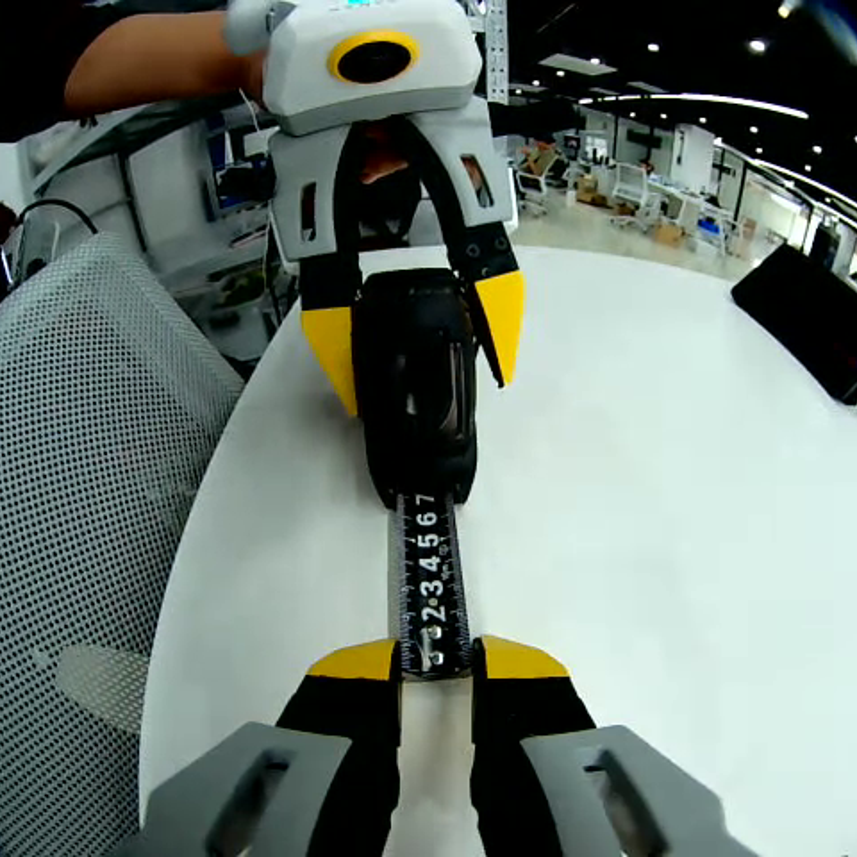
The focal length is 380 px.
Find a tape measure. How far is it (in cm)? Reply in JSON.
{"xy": [431, 593], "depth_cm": 12.9}
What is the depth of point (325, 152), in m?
0.114
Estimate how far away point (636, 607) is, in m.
0.132
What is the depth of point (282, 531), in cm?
16.2
